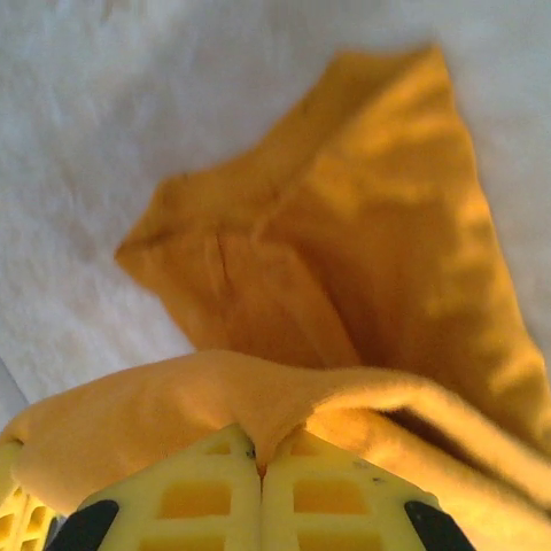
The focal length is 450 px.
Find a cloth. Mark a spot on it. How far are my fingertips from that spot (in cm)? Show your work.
Where the fingertips would meet: at (263, 451), depth ≈ 9.3 cm
Cloth: at (335, 251), depth ≈ 21.1 cm
Forward = object depth - fingertip depth = 21.1 - 9.3 = 11.8 cm
Right of the fingertips ≈ 3.4 cm
Down from the fingertips ≈ -4.9 cm
Straight-line distance = √(forward² + right² + down²) = √(11.8² + 3.4² + (-4.9)²) = 13.2 cm
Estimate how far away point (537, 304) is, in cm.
17.6
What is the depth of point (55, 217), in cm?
36.7
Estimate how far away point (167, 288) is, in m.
0.29
